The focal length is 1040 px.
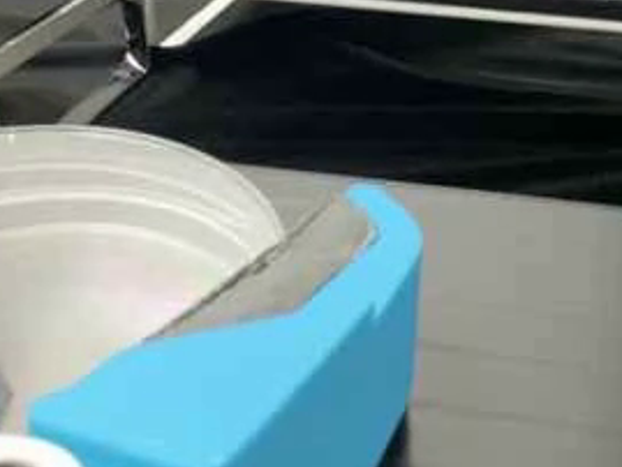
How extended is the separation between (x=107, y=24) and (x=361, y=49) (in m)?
0.194

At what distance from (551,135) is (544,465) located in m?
0.534

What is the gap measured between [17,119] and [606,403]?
0.567 meters

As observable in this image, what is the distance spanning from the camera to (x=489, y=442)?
6.64 inches

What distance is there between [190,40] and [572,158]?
32.2 centimetres

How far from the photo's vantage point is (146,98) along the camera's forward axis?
0.720 m

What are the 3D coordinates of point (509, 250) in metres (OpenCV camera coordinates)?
(0.041, 0.004, 0.218)

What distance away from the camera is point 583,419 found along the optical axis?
17.3 cm

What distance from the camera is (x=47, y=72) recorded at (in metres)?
0.727

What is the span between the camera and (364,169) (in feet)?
2.101

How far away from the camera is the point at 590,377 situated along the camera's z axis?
0.182 metres

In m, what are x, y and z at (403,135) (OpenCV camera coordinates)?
(0.061, -0.064, 0.677)

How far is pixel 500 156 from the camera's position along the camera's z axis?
65.3 centimetres

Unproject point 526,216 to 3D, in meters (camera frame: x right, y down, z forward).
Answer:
(0.048, -0.004, 0.231)

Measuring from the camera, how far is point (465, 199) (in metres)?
0.237

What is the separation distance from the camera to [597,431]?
0.560 feet
